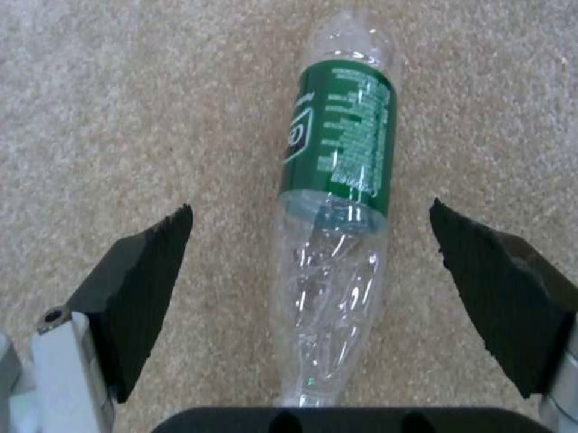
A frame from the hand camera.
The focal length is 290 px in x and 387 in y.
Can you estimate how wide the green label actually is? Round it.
6 cm

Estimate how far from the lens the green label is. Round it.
14 cm

